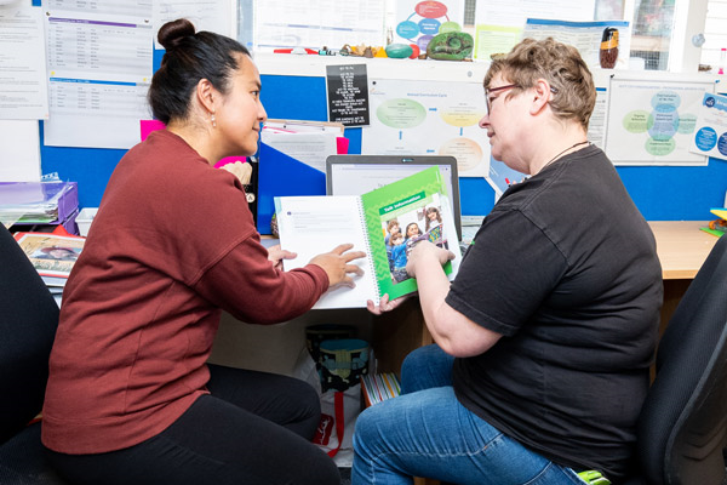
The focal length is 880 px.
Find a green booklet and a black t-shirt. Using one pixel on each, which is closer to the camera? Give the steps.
Green booklet: at (370, 234), depth: about 219.3 cm
Black t-shirt: at (562, 314), depth: about 169.5 cm
Comparison: 169.5 < 219.3
Closer: black t-shirt
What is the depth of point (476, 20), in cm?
285.5
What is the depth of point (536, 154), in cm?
182.1
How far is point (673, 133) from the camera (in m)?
2.86
